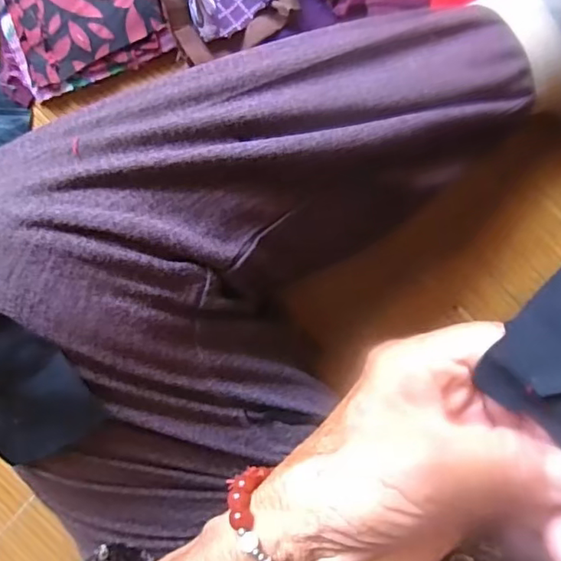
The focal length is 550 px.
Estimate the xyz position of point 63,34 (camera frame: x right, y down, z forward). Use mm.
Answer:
(-132, -149, 317)

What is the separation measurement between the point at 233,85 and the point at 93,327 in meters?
0.122

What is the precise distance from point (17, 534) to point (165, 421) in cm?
26.3

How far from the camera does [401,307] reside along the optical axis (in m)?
0.358

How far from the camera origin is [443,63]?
262 mm

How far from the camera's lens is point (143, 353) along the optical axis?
0.745 ft

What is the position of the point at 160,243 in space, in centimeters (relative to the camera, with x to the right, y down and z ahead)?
(-4.8, -1.5, 21.7)

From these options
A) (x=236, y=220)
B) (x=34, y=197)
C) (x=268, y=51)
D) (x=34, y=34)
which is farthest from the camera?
(x=34, y=34)

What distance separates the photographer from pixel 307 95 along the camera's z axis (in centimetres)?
24.2

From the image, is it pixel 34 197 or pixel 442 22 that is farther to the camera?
pixel 442 22

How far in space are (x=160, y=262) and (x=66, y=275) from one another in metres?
0.036

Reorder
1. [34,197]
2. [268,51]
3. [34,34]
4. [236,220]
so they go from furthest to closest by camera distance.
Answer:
[34,34] > [268,51] > [236,220] > [34,197]

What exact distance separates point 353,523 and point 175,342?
0.100 metres

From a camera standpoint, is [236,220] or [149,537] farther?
[149,537]

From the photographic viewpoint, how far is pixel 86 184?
0.690 feet

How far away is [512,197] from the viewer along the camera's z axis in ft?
1.130

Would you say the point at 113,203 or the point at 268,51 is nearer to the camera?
the point at 113,203

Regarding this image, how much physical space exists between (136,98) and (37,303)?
0.100 meters

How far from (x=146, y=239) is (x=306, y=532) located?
11.9 cm

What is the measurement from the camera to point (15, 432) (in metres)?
0.230

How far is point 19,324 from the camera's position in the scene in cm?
20.3

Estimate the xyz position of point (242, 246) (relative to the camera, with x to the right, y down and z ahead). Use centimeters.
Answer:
(-1.7, -1.6, 24.4)

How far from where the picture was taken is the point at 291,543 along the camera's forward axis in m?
0.189
